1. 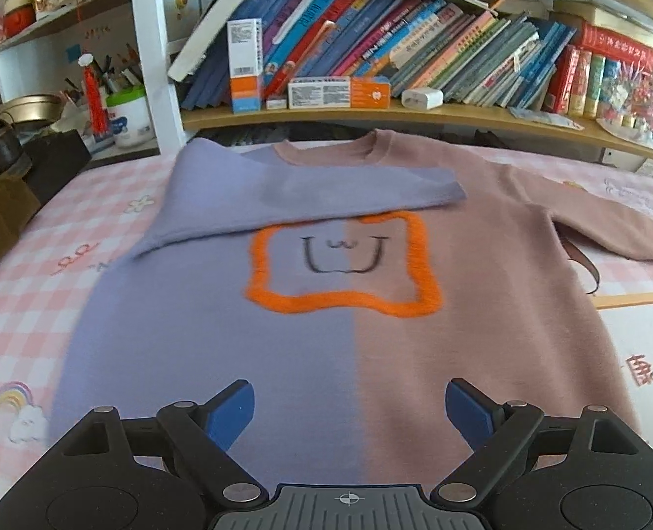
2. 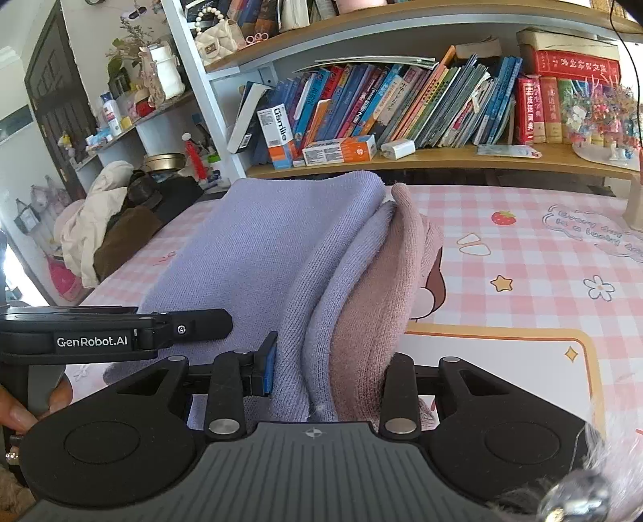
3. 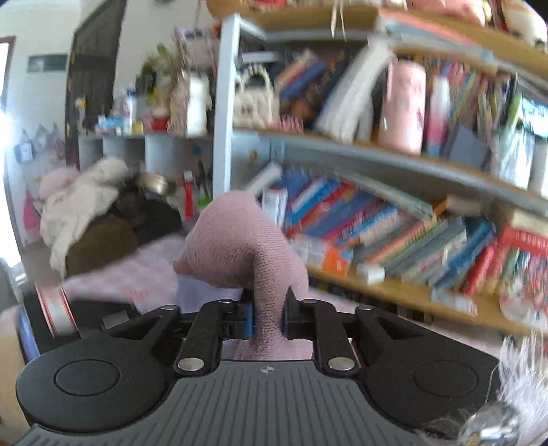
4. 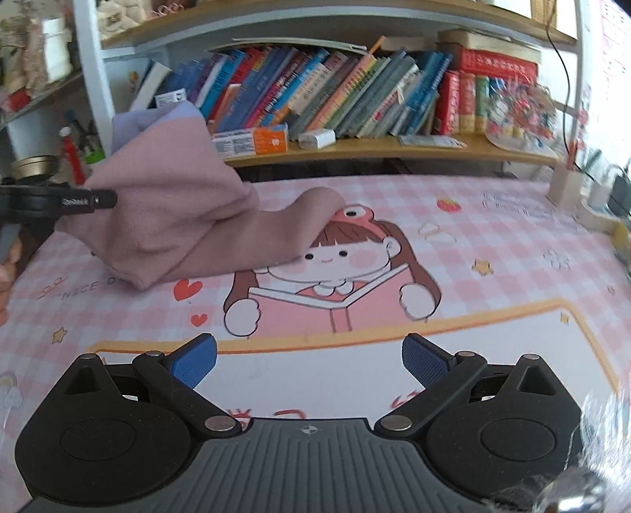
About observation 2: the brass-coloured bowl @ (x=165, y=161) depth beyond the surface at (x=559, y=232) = 0.509 m.
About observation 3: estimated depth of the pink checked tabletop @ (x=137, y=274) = 0.548 m.
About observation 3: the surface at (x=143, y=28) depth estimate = 0.977 m.
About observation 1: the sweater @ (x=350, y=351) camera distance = 0.203 m.
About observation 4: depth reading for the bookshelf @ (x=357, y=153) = 0.503 m.
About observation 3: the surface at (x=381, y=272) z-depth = 0.523 m.
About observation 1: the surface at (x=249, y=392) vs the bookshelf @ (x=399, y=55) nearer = The surface at (x=249, y=392).
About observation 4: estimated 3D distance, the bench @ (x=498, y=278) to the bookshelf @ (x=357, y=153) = 0.325 m.
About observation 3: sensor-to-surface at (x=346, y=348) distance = 0.063 m.
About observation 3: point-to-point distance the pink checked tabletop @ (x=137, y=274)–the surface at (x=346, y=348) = 0.590 m.
